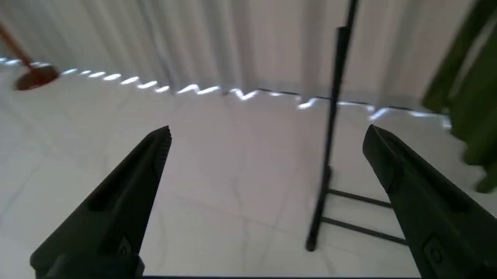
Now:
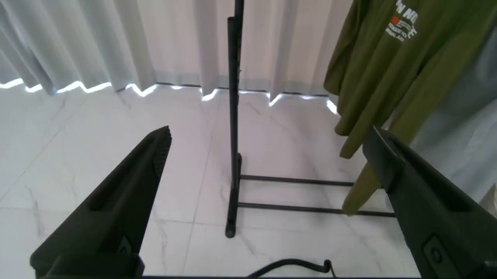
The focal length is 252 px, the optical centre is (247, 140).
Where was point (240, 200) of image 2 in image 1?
[324, 214]
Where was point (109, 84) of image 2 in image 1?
[217, 87]
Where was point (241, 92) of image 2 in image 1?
[340, 103]
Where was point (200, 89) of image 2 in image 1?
[298, 97]
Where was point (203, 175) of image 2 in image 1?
[290, 182]
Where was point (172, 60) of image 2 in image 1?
[274, 68]
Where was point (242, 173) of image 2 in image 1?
[331, 187]
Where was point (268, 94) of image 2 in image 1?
[370, 107]
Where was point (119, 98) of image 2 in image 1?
[224, 100]
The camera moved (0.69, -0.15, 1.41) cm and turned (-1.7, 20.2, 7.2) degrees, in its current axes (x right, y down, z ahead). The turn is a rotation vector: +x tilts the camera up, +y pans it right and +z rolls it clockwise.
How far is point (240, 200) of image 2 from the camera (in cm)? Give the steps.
Same point in image 1: (324, 214)
Lens distortion: small
With the camera's turn undone = (324, 214) rotated by (1.7, -20.2, -7.2) degrees = (241, 198)
Disparity in y = 198 - 200 = -2 px, too small to triangulate
Estimated depth: about 108.5 cm
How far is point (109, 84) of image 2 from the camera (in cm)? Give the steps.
Same point in image 1: (217, 87)
Lens distortion: small
With the camera's turn undone = (217, 87) rotated by (1.7, -20.2, -7.2) degrees = (110, 83)
Disparity in x = 110 - 109 = 1 px, too small to triangulate
Estimated depth: about 153.6 cm
